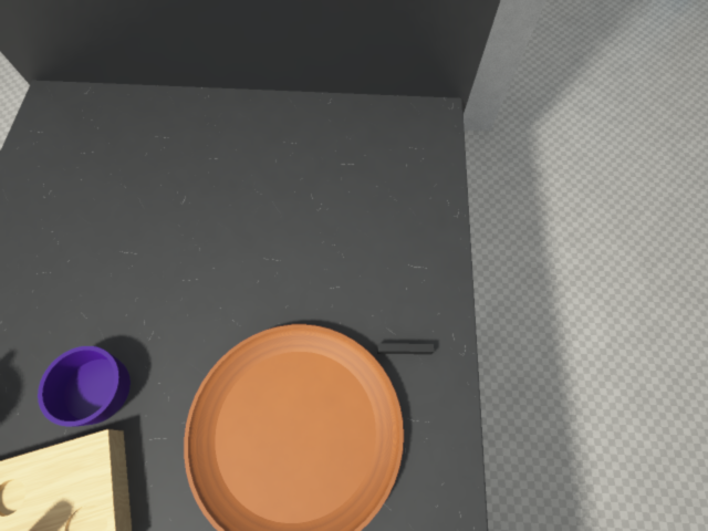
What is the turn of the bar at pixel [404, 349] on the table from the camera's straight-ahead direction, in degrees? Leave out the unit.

90

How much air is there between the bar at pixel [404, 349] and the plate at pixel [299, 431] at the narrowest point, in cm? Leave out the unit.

1.2

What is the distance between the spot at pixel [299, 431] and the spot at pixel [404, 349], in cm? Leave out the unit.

16.1

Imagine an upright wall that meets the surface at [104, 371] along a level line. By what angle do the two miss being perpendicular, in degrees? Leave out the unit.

0

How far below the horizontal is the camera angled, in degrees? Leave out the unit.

67

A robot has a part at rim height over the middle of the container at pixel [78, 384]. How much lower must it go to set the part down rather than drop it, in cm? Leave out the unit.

3.6

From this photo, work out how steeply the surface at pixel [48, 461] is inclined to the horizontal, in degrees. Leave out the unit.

0

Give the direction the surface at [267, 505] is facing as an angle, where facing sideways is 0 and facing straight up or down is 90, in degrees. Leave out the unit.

90

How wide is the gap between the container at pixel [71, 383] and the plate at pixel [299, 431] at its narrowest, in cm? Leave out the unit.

8.5

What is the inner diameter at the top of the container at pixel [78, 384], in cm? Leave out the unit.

8.1

